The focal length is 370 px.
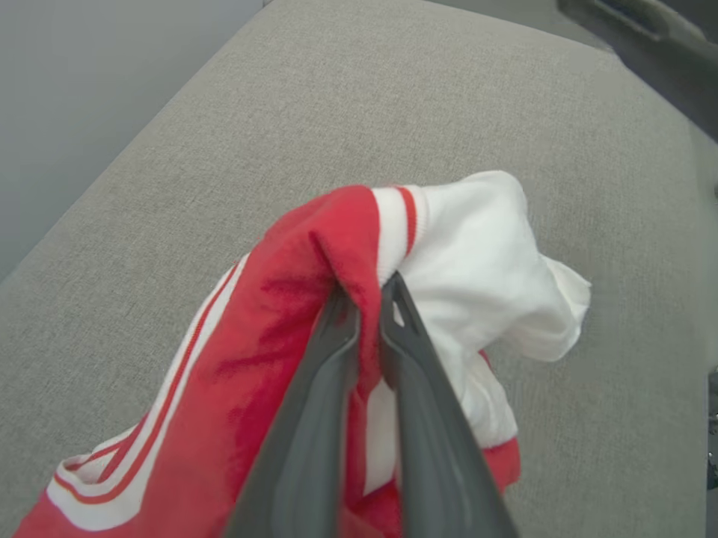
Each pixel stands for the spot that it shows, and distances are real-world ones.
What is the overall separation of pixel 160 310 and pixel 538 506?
24.8 cm

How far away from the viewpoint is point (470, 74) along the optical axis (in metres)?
0.36

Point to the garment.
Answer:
[265,359]

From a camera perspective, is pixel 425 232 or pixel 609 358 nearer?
pixel 425 232

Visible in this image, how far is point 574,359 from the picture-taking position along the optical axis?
234 mm

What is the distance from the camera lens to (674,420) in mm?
229

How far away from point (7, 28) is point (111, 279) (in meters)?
0.30

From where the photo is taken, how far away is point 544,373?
0.745ft

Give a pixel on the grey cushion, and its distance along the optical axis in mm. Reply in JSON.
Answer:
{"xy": [325, 113], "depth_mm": 322}

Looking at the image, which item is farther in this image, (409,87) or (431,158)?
(409,87)

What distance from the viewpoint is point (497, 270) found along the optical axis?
11.0 cm

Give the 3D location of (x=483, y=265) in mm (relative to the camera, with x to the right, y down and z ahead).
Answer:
(37, -1, 109)

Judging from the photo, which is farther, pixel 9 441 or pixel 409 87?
pixel 409 87

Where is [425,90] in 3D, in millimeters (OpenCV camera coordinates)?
(64, -170, 341)

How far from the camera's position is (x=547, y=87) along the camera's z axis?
354 millimetres

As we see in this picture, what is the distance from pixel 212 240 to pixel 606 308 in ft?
0.92

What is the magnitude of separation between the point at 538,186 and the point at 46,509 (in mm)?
373

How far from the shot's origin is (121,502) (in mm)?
163

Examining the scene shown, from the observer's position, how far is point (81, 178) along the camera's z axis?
0.45 m
